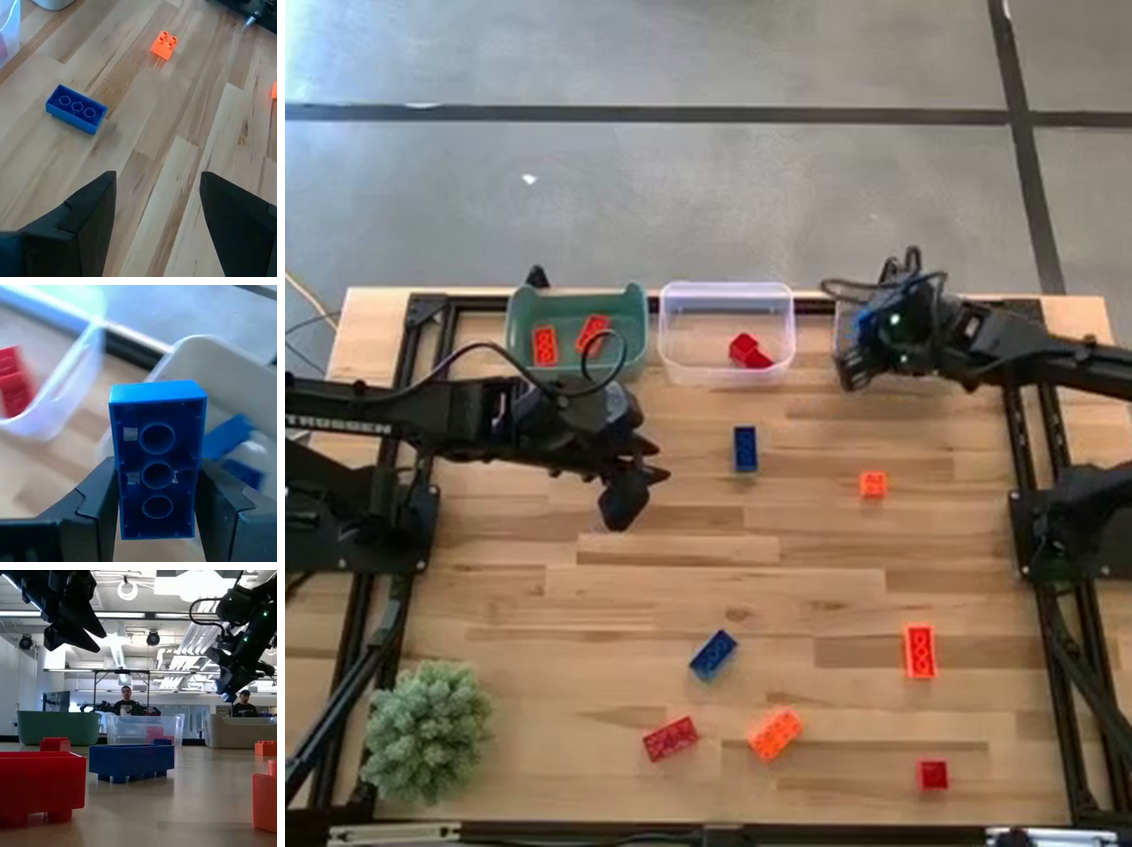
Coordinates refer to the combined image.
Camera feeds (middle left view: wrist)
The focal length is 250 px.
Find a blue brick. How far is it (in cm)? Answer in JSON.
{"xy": [159, 451], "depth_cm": 7.8}
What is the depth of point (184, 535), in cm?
9.3
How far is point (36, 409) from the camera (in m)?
0.18
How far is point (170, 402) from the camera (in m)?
0.07
